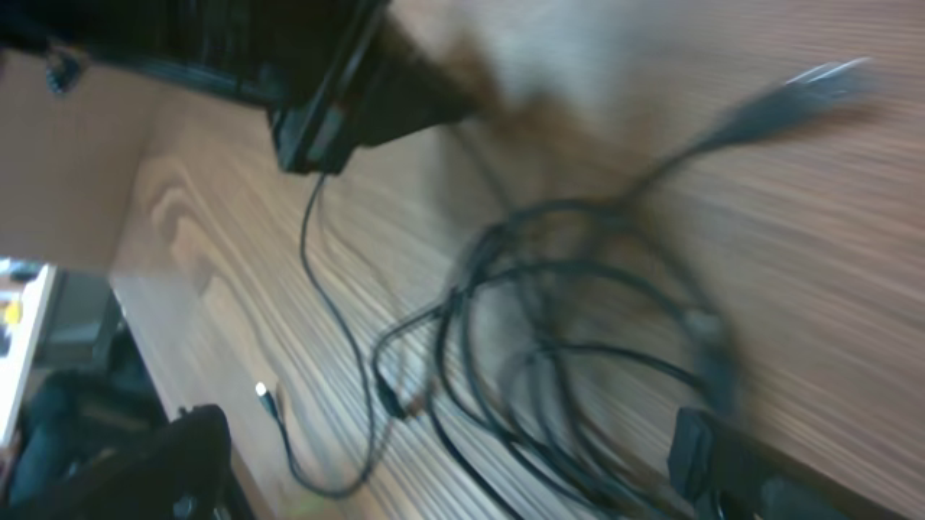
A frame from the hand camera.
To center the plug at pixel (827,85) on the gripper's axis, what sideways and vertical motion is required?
133 millimetres right, then 58 millimetres up.

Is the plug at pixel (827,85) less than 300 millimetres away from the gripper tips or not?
Yes.

